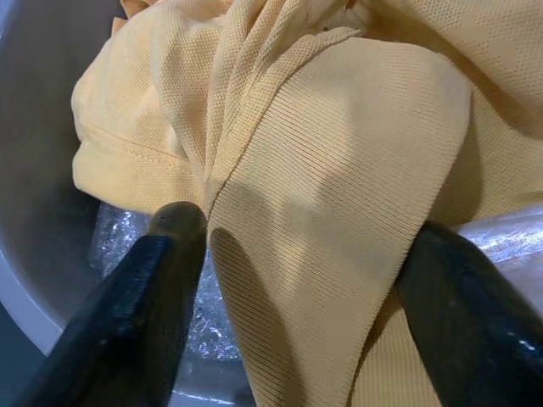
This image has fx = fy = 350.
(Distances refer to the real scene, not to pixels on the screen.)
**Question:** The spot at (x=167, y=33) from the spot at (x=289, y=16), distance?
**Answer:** A straight line from the spot at (x=167, y=33) to the spot at (x=289, y=16) would be 4.5 cm long.

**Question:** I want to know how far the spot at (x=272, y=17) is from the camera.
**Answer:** The spot at (x=272, y=17) has a depth from the camera of 10.1 cm.

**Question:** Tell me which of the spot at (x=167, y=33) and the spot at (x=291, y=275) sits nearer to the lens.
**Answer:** Depth-wise, of the spot at (x=167, y=33) and the spot at (x=291, y=275), the nearer is the spot at (x=291, y=275).

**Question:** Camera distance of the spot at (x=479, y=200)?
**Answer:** The spot at (x=479, y=200) has a depth from the camera of 11.0 cm.

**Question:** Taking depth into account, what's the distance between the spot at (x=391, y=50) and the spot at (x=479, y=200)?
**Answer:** The estimated distance from the spot at (x=479, y=200) to the spot at (x=391, y=50) is 5.5 cm.

